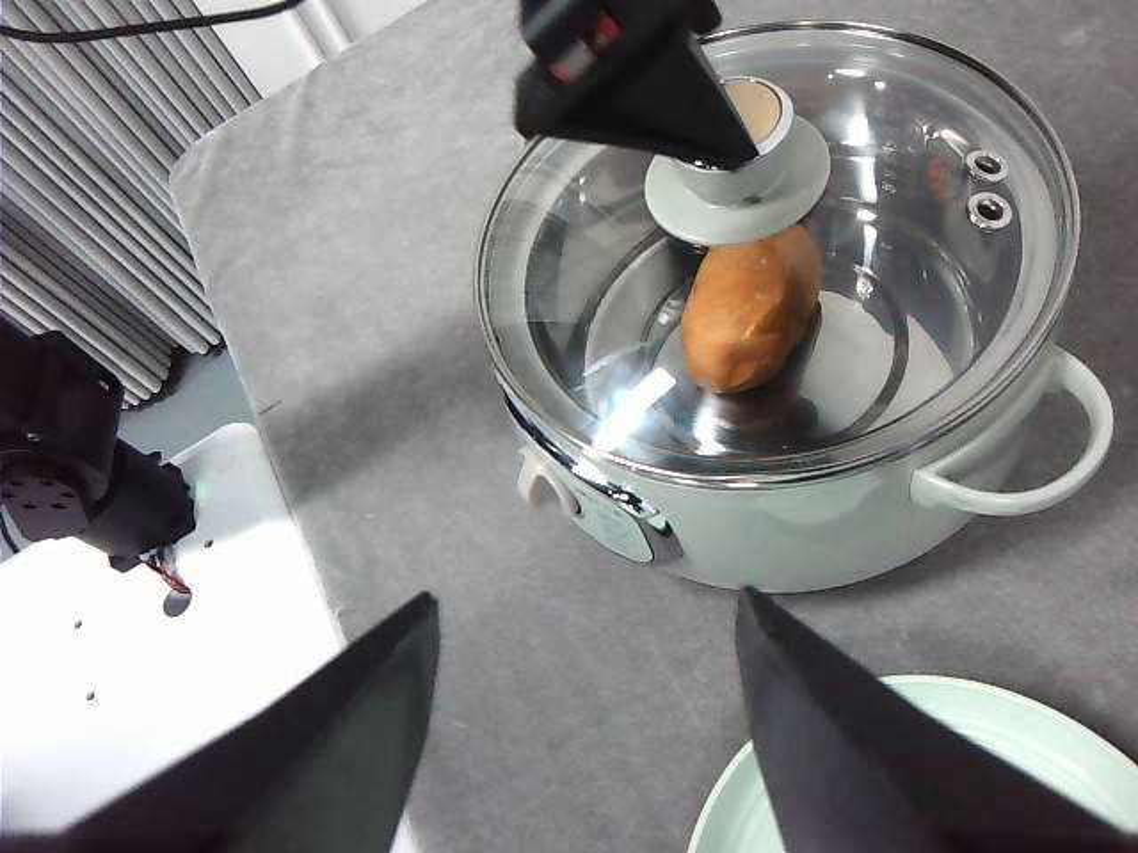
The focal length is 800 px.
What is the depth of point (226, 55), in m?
1.325
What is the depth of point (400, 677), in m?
0.101
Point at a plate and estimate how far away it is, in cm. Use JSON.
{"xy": [1037, 738], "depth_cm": 32.4}
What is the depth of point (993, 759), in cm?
7.9
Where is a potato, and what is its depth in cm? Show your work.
Position in the image: (753, 301)
Opposite edges: (694, 287), (807, 324)
Apparent span = √((807 - 694)² + (324 - 287)²) = 119 px
Real span ≈ 5.8 cm
Distance = focal length × real span / apparent span = 800 × 5.8 / 119 = 39.0 cm
